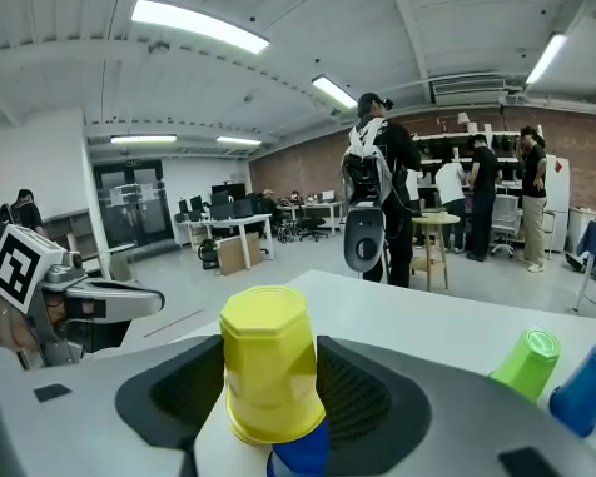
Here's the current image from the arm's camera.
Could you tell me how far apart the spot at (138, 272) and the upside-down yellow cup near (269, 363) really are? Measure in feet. 14 ft or so.
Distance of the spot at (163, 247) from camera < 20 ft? Yes.
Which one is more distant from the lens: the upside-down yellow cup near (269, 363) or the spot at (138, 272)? The spot at (138, 272) lies farther out.
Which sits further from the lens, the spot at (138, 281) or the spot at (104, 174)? It's the spot at (104, 174).
